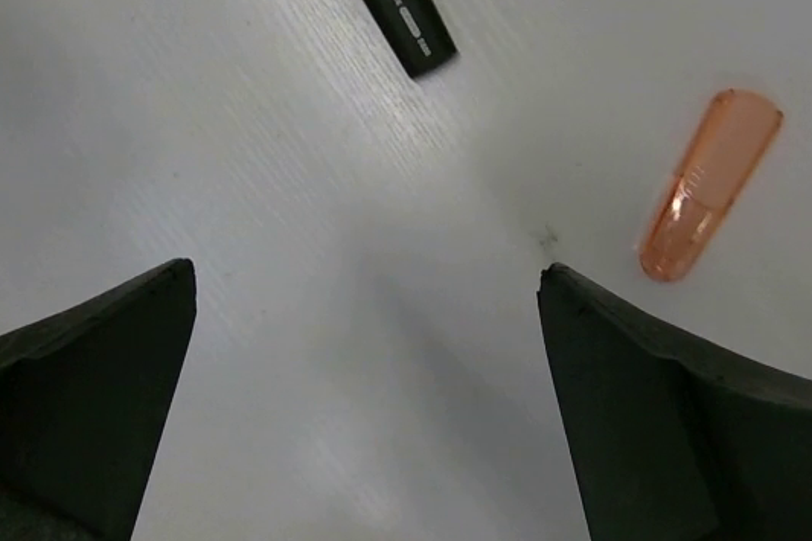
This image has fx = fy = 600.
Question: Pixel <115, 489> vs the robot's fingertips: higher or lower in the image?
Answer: lower

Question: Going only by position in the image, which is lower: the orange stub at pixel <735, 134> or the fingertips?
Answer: the fingertips

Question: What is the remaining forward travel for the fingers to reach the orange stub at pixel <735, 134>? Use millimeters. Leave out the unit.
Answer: 96

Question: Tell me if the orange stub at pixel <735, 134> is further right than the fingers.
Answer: yes

